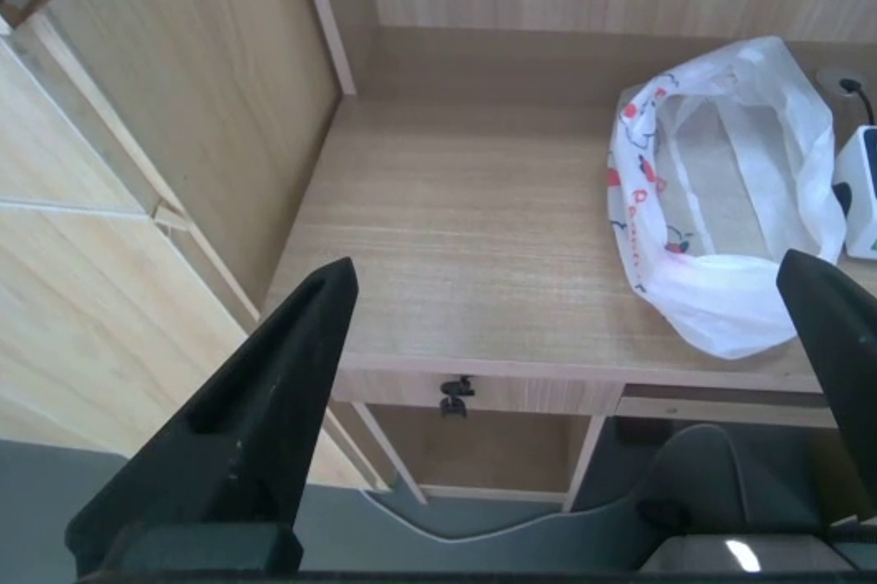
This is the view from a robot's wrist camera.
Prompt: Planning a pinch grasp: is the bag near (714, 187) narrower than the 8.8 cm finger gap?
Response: No.

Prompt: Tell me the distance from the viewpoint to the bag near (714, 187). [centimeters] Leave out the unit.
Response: 54.4

